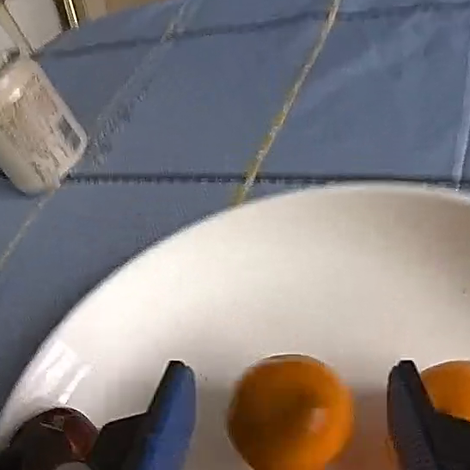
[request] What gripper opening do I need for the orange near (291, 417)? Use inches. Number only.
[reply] 1.6
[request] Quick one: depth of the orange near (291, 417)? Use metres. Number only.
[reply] 0.149
